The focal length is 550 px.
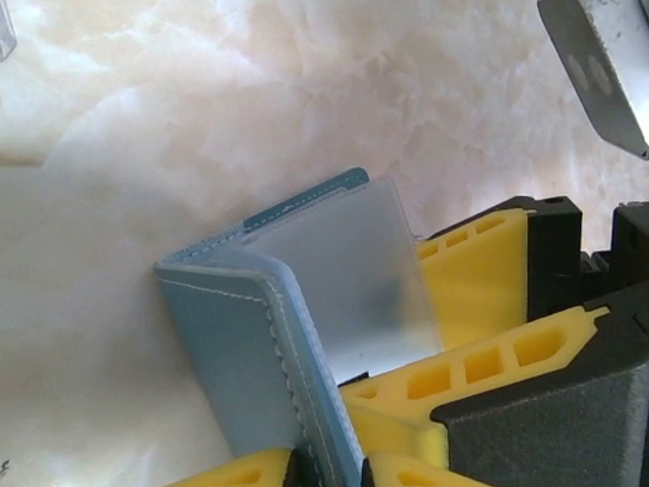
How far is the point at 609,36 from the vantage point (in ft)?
0.365

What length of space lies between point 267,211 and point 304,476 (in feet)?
0.306

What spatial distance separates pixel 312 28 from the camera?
0.634ft

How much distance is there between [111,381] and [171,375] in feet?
0.052

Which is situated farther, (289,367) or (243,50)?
(243,50)

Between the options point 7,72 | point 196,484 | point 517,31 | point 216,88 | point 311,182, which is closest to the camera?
point 196,484

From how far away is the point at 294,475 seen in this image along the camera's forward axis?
85mm

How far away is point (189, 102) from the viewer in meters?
0.154

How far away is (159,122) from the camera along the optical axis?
0.482 feet

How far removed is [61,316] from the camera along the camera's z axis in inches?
4.83

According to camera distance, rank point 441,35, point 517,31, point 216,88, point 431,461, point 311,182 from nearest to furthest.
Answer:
point 431,461 → point 216,88 → point 311,182 → point 441,35 → point 517,31

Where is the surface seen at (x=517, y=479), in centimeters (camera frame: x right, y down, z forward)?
(3.5, 4.3, 9.5)

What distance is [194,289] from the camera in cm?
11.3

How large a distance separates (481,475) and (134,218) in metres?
0.100

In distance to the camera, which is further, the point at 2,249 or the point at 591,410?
the point at 2,249

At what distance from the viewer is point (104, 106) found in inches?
5.38

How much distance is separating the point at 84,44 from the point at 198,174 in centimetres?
4.2

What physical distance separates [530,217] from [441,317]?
0.043 metres

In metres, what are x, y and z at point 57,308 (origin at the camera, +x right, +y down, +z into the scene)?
(-0.061, 0.015, 0.122)

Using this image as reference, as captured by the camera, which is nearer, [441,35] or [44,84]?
[44,84]

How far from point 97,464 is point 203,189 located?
0.076 meters

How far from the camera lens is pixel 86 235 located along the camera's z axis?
0.424 ft

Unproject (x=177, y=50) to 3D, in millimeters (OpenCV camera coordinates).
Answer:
(-41, -53, 153)
